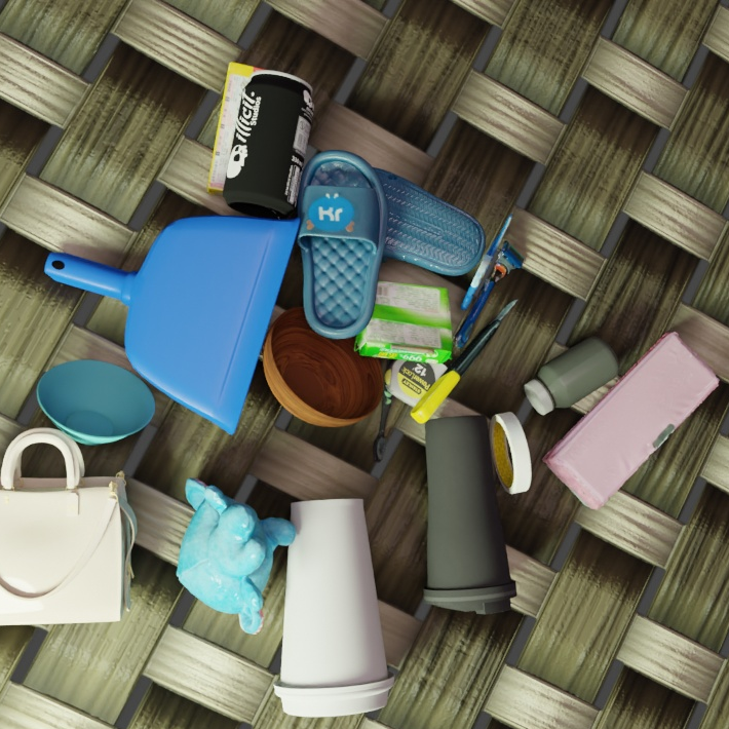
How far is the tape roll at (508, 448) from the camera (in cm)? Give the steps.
Edge pixels: (503, 412), (519, 494)
True size parallel to the image plane ≈ 9.7 cm
Apparent size = √((519 - 503)² + (494 - 412)²) = 84 px
Focal length ≈ 940 px
Depth = focal length · true size / apparent size = 940 · 9.7 / 84 = 108.5 cm
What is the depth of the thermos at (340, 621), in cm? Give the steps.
Edge pixels: (333, 499), (333, 717)
True size parallel to the image plane ≈ 24.2 cm
Apparent size = 717 - 499 = 218 px
Depth = focal length · true size / apparent size = 940 · 24.2 / 218 = 104.3 cm
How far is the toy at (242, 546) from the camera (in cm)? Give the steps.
Edge pixels: (286, 519), (244, 633)
True size parallel to the image plane ≈ 12.9 cm
Apparent size = √((286 - 244)² + (633 - 519)²) = 121 px
Depth = focal length · true size / apparent size = 940 · 12.9 / 121 = 100.2 cm
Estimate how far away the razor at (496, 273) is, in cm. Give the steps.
Edge pixels: (515, 250), (454, 346)
True size parallel to the image plane ≈ 13.7 cm
Apparent size = √((515 - 454)² + (346 - 250)²) = 114 px
Depth = focal length · true size / apparent size = 940 · 13.7 / 114 = 113.0 cm
